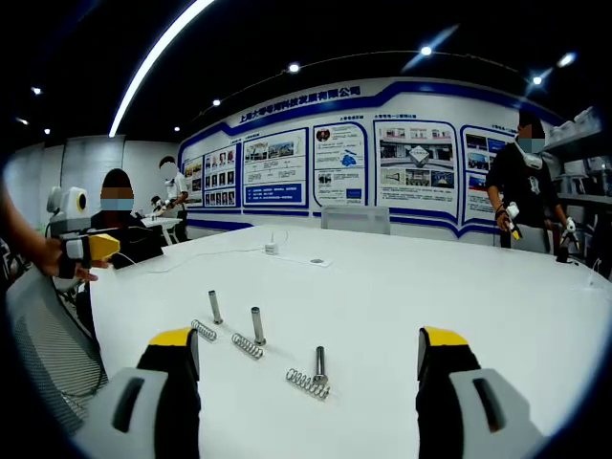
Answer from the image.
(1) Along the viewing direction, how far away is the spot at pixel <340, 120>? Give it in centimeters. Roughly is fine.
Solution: Roughly 214 cm
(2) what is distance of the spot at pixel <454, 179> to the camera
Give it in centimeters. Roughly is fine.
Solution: Roughly 167 cm
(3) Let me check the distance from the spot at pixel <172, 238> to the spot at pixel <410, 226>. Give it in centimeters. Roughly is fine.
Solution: Roughly 284 cm
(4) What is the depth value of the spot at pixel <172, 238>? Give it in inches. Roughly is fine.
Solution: Roughly 83 in
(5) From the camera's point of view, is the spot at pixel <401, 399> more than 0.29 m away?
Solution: No
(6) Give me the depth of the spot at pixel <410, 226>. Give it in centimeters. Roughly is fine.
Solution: Roughly 202 cm
